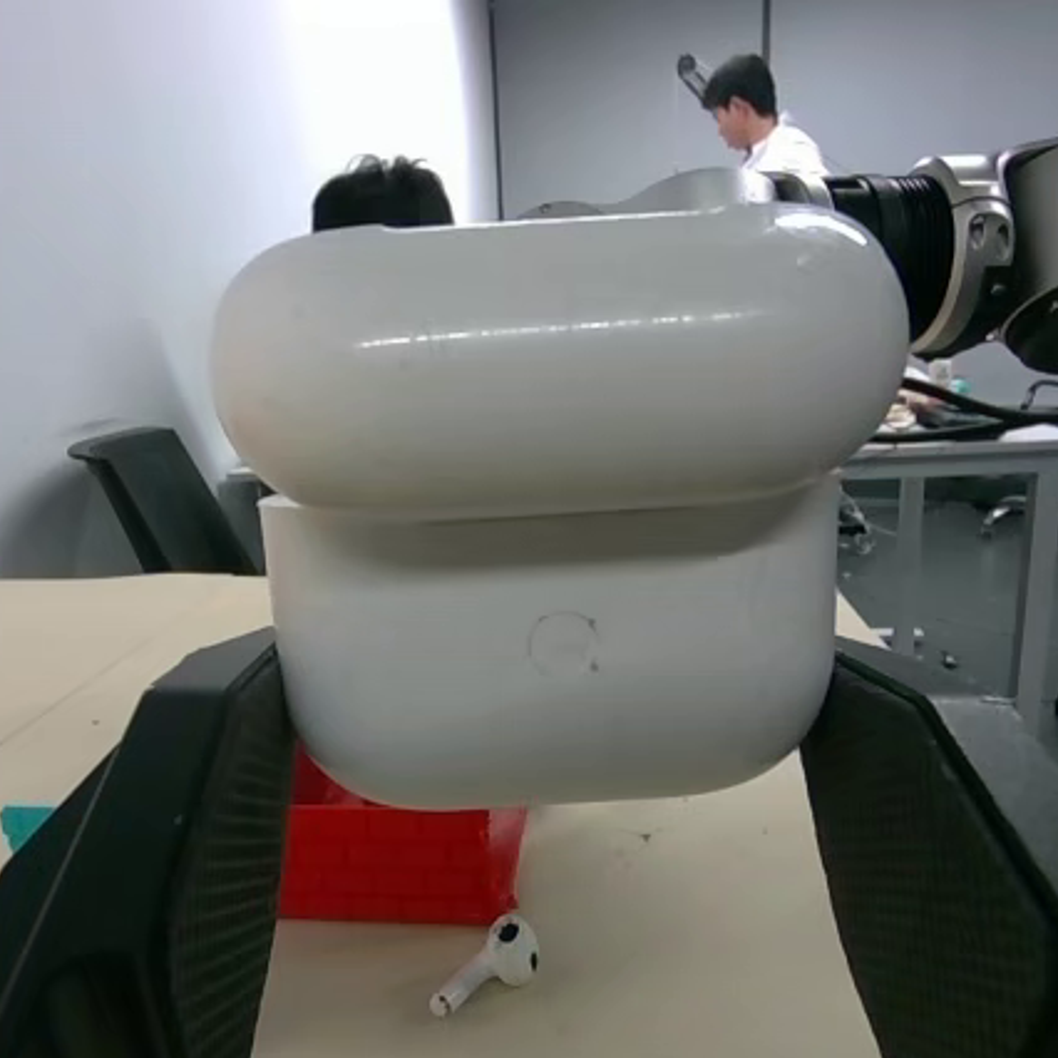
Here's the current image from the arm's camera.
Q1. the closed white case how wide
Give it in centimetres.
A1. Around 5.0 centimetres across.

